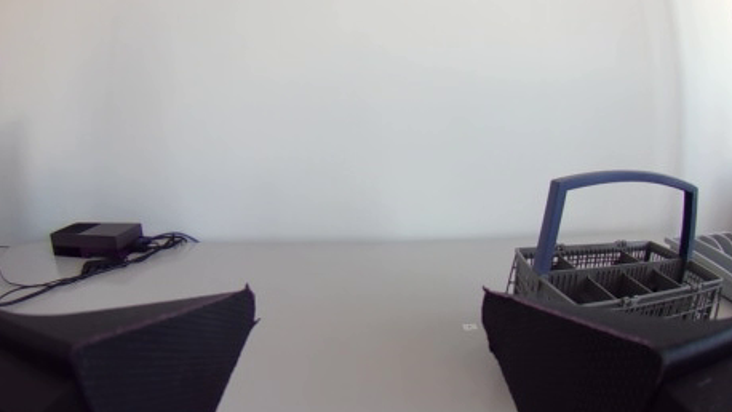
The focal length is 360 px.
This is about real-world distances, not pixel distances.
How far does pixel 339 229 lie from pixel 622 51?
887mm

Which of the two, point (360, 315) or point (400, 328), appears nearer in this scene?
point (400, 328)

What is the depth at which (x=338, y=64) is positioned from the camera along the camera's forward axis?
0.740 metres

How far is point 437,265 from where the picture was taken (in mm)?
656

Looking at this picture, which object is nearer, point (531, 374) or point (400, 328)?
point (531, 374)

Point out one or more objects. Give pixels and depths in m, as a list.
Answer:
- basket (609,273): 0.294 m

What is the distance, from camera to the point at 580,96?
0.759 metres

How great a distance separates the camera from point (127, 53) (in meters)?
0.710

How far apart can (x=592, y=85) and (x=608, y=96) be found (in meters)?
0.060

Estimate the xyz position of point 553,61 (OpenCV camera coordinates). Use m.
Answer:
(0.452, -0.349, 0.741)

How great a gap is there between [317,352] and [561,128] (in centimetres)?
74.6

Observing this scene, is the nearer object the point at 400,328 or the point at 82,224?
the point at 400,328

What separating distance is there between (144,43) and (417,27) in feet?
2.165

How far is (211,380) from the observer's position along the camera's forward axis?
7.4 cm

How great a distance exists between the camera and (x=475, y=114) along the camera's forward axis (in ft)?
2.518

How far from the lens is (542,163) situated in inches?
31.21

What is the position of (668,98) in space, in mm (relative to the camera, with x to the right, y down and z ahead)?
(891, -318, 755)

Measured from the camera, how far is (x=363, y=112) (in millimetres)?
763
